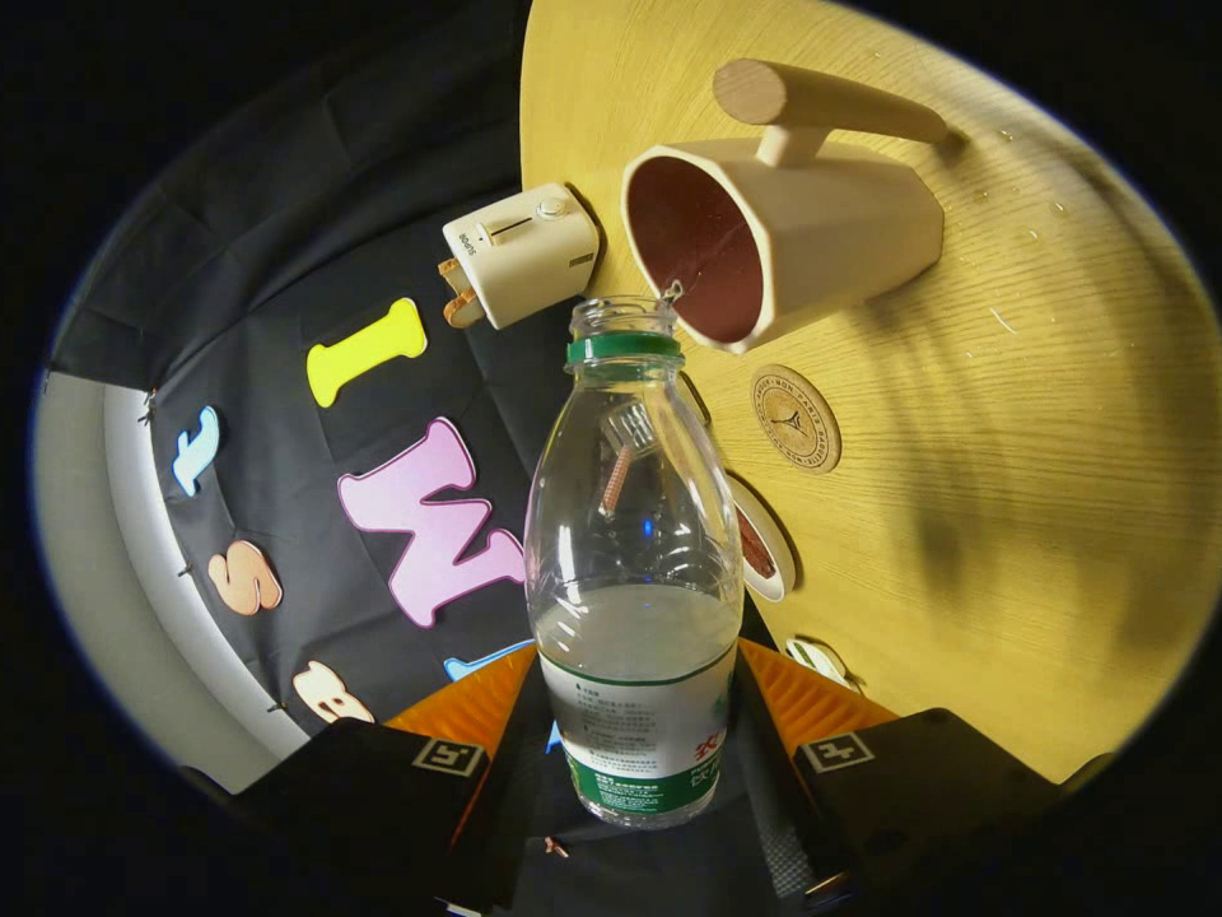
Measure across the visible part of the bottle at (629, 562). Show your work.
Actual size ~ 5.7 cm
Endpoints: (526, 568), (739, 557)
Size in pixels = sqrt((739 - 526)**2 + (568 - 557)**2) = 213 px
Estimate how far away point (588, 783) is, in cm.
10.6
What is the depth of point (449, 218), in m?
0.707
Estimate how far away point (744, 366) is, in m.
0.350
